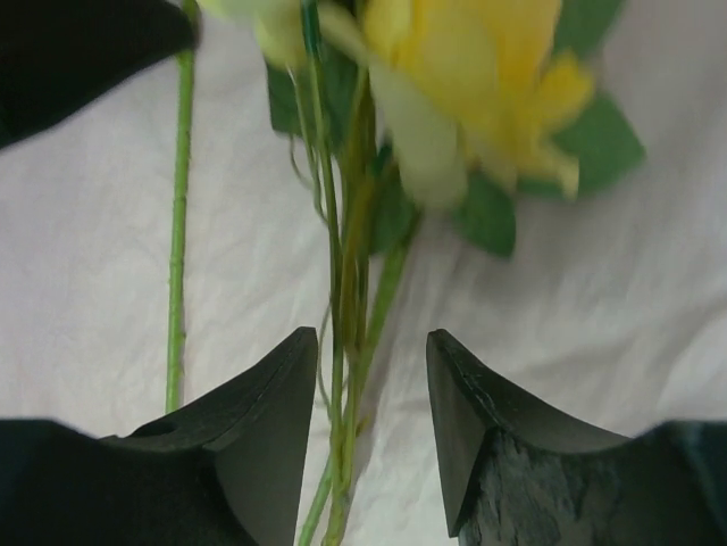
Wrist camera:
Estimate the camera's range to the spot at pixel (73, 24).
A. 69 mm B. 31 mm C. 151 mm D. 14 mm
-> C
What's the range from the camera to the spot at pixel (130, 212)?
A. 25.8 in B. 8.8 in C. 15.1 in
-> B
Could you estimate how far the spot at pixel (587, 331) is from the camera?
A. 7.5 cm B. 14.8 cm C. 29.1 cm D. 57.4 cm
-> B
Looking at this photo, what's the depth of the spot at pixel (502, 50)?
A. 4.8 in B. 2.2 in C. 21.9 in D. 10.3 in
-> A
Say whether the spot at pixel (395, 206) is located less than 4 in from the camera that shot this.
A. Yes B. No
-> B
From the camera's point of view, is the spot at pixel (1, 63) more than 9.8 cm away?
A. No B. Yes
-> B
